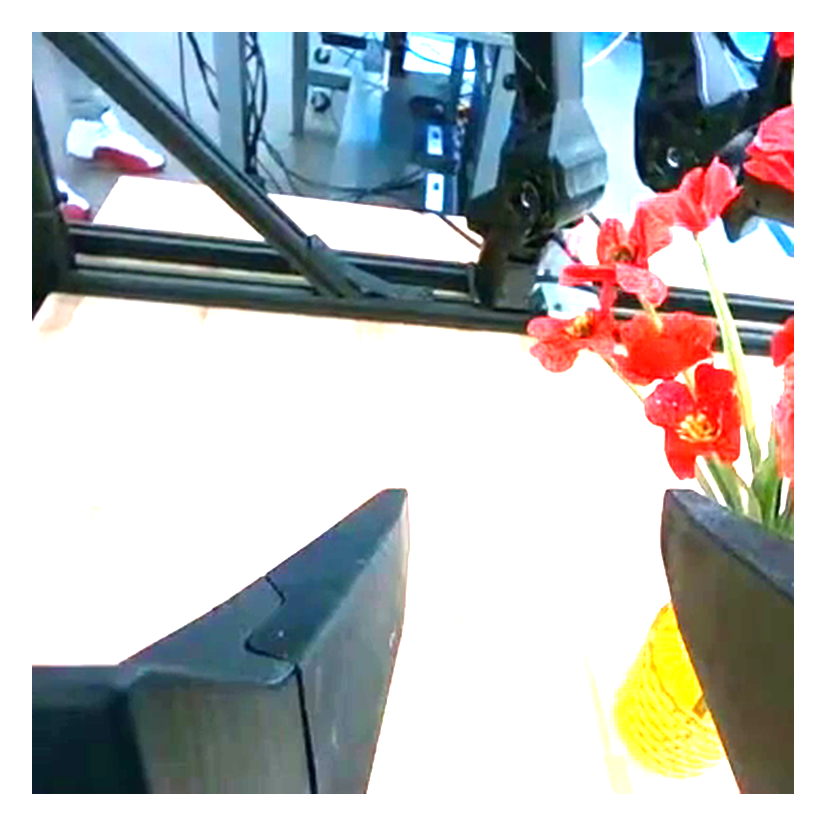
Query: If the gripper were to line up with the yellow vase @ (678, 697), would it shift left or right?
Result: right
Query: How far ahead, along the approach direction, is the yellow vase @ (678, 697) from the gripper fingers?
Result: about 156 mm
